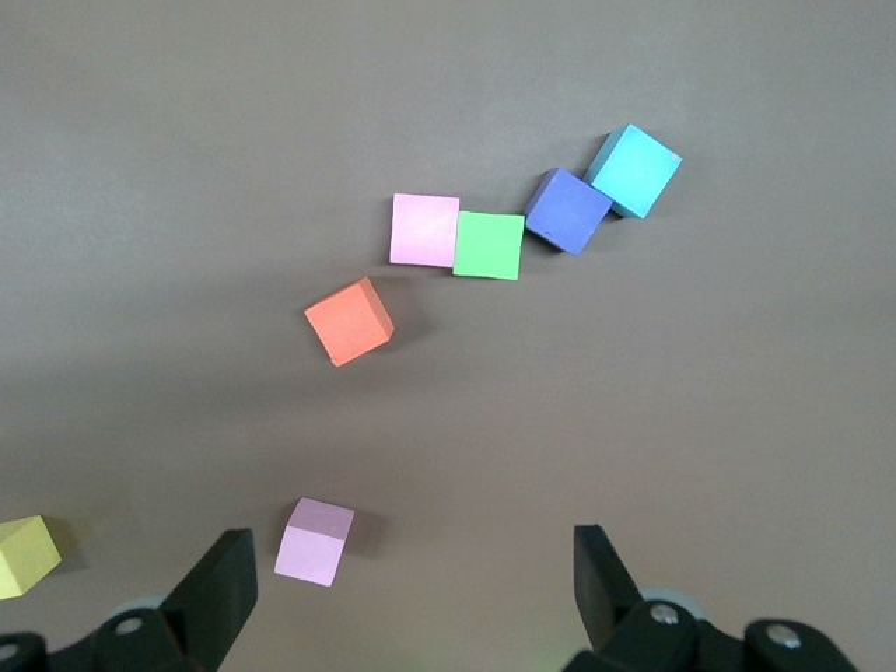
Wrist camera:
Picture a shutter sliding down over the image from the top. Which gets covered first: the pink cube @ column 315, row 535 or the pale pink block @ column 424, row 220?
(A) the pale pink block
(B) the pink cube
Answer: (A) the pale pink block
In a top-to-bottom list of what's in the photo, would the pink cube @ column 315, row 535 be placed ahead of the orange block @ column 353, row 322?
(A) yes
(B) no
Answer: (B) no
